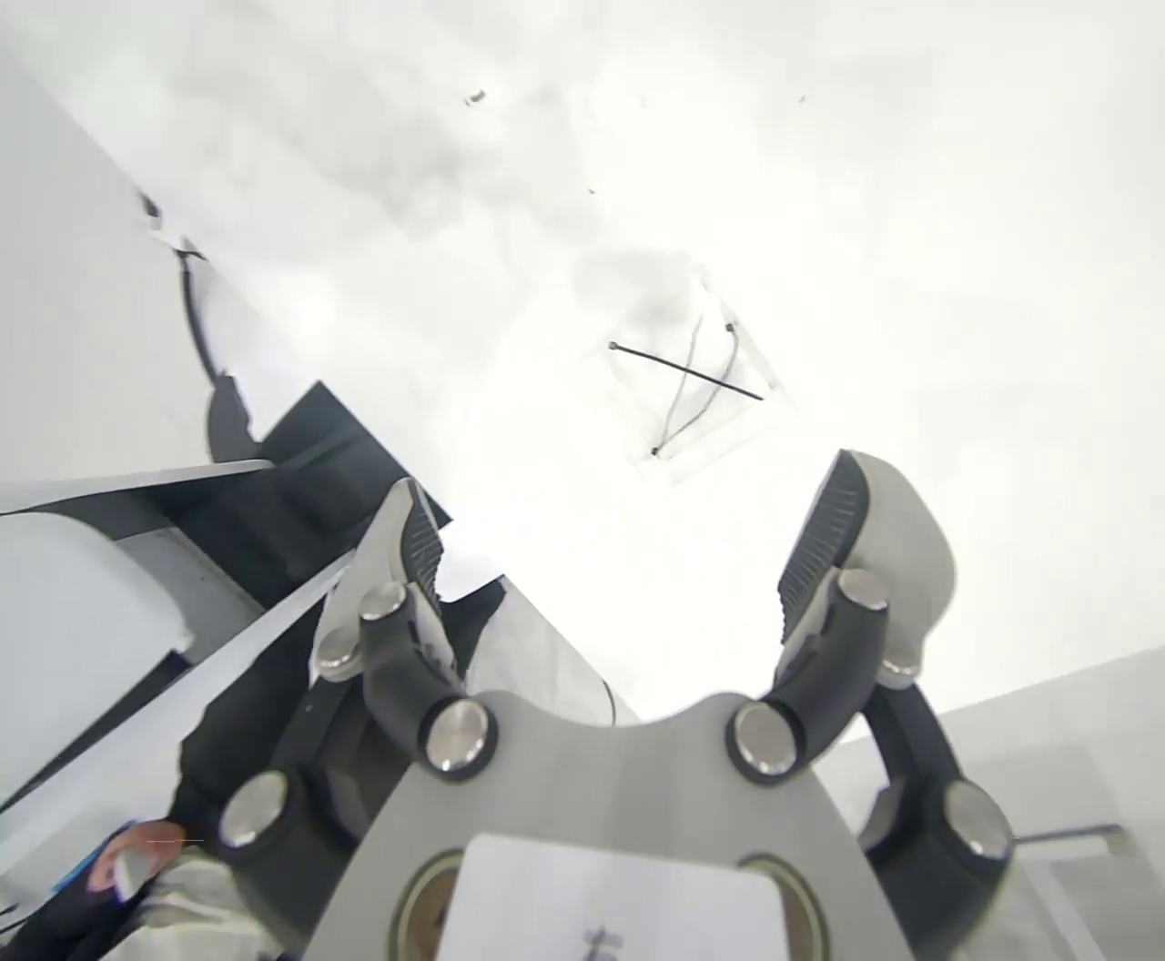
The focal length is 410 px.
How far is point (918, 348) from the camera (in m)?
0.22
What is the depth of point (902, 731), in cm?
6.7
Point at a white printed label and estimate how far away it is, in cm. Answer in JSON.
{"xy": [523, 899], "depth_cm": 4.4}
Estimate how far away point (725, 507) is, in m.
0.28
